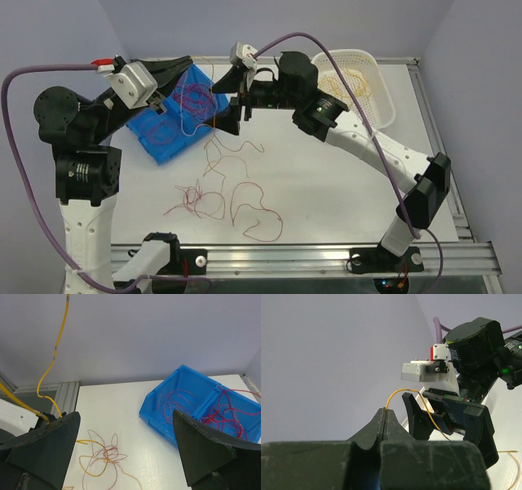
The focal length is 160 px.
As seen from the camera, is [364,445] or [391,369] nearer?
[364,445]

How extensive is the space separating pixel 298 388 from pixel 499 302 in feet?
2.911

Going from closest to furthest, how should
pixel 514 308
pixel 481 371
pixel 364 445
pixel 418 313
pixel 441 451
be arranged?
pixel 441 451 < pixel 364 445 < pixel 481 371 < pixel 514 308 < pixel 418 313

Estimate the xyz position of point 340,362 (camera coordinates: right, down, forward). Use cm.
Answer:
(-21.8, -13.2, 66.2)

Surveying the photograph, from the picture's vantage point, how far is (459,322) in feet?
2.765

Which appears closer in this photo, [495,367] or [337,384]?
[495,367]

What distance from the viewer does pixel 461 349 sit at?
23.9 cm

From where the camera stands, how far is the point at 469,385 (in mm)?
251

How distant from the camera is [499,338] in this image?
0.239 metres

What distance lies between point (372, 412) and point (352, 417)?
0.371 ft

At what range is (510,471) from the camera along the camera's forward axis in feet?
1.699

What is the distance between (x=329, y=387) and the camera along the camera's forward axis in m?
0.649

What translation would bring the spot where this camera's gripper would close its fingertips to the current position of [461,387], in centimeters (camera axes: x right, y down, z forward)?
(11.6, -2.7, 10.4)

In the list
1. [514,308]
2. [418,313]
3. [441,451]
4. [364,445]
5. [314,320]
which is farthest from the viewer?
[418,313]

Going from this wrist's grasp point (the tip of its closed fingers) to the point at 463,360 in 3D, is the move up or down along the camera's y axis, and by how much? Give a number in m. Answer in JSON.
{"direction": "up", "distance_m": 0.069}

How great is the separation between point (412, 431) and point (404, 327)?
2.345 ft

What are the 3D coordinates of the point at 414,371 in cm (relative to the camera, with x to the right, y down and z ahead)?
(2.9, -2.9, 20.6)

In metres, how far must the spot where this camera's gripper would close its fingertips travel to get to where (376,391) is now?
0.656

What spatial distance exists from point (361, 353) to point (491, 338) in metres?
0.573

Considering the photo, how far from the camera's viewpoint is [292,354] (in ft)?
1.792

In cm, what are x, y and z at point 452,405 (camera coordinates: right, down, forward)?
(8.5, 1.5, 22.5)

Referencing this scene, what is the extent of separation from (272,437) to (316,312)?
468 mm

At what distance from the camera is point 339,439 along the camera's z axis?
27.97 inches

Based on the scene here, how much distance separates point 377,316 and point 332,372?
33.6 centimetres

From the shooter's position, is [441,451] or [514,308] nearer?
[441,451]

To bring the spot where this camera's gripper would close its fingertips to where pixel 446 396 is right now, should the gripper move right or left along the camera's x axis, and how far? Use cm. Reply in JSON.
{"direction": "right", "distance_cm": 8.4}

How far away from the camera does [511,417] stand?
25.38 inches
